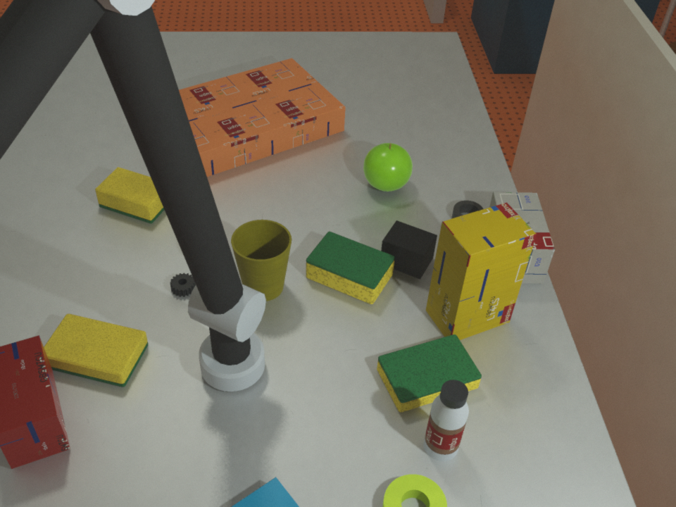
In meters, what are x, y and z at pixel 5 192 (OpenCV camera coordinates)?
(-0.535, -0.098, 1.207)

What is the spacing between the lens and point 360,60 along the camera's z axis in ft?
5.07

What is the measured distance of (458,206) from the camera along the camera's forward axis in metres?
1.20

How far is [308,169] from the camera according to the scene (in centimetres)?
128.2

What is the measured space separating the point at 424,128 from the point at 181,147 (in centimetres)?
80.8

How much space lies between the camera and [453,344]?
3.236 feet

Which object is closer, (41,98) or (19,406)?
(41,98)

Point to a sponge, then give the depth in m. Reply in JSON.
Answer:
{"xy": [96, 349], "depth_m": 0.957}

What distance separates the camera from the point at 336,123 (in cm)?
134.4

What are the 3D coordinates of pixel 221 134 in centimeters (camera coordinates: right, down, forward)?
(-19.5, -20.0, 125.5)

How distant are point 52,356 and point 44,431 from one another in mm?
128

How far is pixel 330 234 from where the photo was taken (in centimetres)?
111.2

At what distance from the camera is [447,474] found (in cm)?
88.1

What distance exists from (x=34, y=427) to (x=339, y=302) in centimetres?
43.1

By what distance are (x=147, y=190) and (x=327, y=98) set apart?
37.5 cm

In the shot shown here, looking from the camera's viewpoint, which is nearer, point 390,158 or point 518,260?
point 518,260

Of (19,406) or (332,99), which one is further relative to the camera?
(332,99)

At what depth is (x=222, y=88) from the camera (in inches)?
53.33
